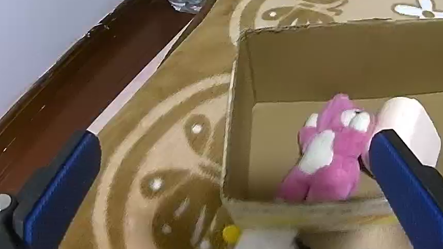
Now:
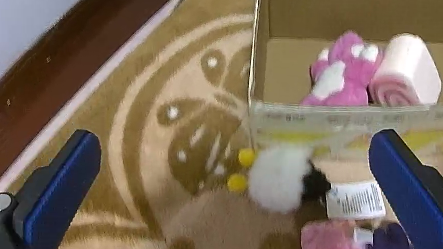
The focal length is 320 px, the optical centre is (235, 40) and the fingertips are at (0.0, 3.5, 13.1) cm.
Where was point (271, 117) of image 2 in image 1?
[248, 210]
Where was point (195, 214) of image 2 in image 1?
out of view
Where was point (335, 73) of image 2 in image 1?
[323, 144]
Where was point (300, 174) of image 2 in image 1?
out of view
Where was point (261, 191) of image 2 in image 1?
out of view
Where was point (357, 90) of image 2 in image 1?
[346, 164]
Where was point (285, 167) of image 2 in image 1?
out of view
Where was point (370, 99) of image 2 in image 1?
[363, 168]
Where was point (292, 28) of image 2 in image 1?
[278, 92]
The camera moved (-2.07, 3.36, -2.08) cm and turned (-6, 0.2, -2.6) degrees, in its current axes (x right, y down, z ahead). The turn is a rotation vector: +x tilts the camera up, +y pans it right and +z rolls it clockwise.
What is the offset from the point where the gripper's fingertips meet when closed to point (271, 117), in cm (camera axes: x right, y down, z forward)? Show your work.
Same point in image 1: (248, 210)
Lens distortion: too large to triangulate
Depth: about 20.0 cm
Right of the camera = (x - centre x) * depth / focal length = (271 - 235) * 20.0 / 320 = 2.2 cm
Down from the camera = (y - centre y) * depth / focal length = (117 - 40) * 20.0 / 320 = 4.8 cm
Offset = (right, down, depth) - fingertips = (2.2, 4.8, 20.0) - (0.0, 3.5, 13.1) = (2.2, 1.3, 6.9) cm
If I closed now, would that point be between the fingertips? no
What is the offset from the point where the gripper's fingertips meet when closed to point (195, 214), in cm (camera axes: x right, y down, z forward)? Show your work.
Same point in image 1: out of view, so can't triangulate
Depth: about 24.8 cm
Right of the camera: about -3.5 cm
Down from the camera: about 15.1 cm
Offset = (right, down, depth) - fingertips = (-3.5, 15.1, 24.8) - (0.0, 3.5, 13.1) = (-3.5, 11.6, 11.7) cm
If I closed now, would that point be between the fingertips? no
